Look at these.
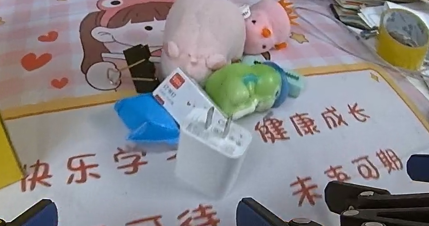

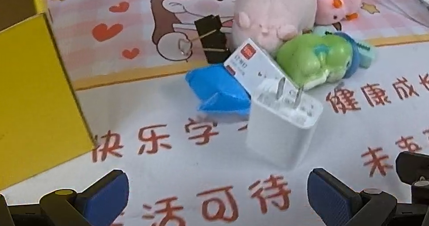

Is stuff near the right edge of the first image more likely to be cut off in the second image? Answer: yes
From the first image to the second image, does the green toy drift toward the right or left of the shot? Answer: right
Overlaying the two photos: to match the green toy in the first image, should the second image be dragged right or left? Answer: left
